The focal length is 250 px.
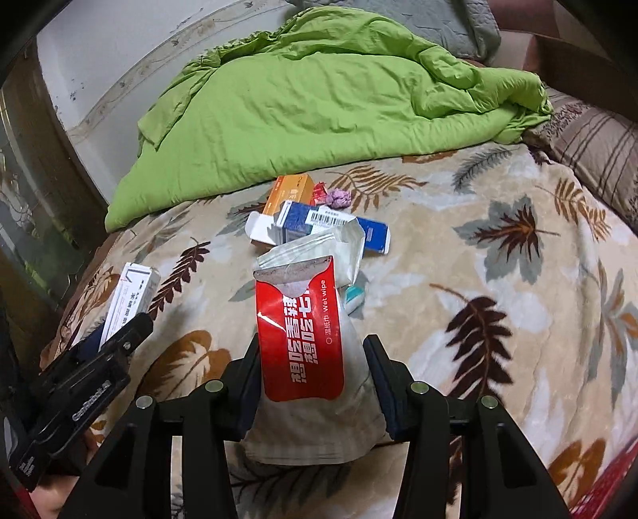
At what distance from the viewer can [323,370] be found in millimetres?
95

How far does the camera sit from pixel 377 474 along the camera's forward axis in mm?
115

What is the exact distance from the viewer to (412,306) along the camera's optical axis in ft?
0.646

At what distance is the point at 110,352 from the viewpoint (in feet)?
0.355

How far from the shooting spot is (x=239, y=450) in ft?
0.478

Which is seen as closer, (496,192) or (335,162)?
(496,192)

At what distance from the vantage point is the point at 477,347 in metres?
0.151

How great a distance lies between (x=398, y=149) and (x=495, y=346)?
37.2 centimetres

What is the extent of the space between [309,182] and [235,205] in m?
0.203

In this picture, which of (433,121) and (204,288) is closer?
(204,288)

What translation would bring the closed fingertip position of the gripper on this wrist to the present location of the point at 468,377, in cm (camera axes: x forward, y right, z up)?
(1.0, 10.9, -3.6)

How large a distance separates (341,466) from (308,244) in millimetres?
143

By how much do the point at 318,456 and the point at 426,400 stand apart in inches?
2.17

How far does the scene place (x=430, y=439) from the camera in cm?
5.1

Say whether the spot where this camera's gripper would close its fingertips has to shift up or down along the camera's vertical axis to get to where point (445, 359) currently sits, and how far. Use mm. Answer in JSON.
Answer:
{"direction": "down", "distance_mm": 25}

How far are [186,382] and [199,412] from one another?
0.179m

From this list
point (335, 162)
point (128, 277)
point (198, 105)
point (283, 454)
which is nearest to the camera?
point (283, 454)

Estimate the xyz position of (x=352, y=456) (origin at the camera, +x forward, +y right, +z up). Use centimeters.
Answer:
(8.6, 1.7, -8.0)

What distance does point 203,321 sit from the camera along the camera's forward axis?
256 millimetres

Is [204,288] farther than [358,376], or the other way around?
[204,288]

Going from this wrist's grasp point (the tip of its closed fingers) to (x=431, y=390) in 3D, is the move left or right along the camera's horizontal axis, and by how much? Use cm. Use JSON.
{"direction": "right", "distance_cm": 4.0}

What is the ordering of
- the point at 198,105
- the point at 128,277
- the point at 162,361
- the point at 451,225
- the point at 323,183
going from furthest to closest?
the point at 198,105 > the point at 323,183 > the point at 451,225 > the point at 162,361 > the point at 128,277

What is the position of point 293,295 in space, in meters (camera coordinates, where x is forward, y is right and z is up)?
(0.106, -0.009, -0.008)

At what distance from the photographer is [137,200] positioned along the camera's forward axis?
19.73 inches

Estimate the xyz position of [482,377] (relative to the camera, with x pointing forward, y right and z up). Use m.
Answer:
(0.134, 0.120, -0.072)

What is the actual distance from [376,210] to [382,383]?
0.809 ft

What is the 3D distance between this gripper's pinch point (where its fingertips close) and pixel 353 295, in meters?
0.089
